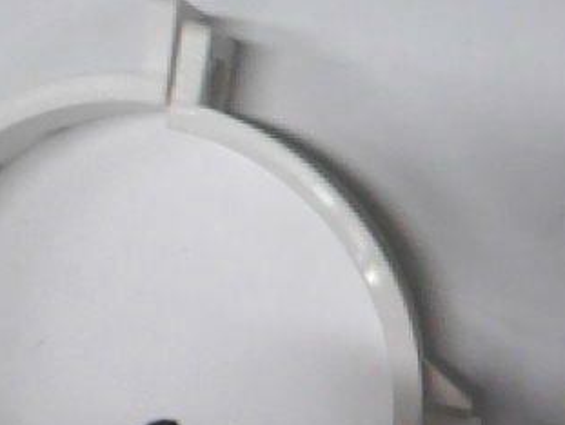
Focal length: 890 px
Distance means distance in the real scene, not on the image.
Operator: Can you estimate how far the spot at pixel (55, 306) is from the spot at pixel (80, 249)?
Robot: roughly 1.4 centimeters
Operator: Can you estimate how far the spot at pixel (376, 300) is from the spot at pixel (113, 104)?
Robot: roughly 7.0 centimeters
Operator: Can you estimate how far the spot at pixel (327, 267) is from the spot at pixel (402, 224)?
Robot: roughly 1.9 centimeters
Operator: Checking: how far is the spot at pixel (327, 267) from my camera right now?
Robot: roughly 19.7 centimeters
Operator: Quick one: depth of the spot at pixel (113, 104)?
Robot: roughly 19.6 centimeters
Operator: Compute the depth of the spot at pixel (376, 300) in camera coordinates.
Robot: roughly 17.6 centimeters
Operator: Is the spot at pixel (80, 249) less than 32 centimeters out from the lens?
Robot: yes
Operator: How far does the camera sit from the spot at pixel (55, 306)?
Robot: roughly 20.9 centimeters
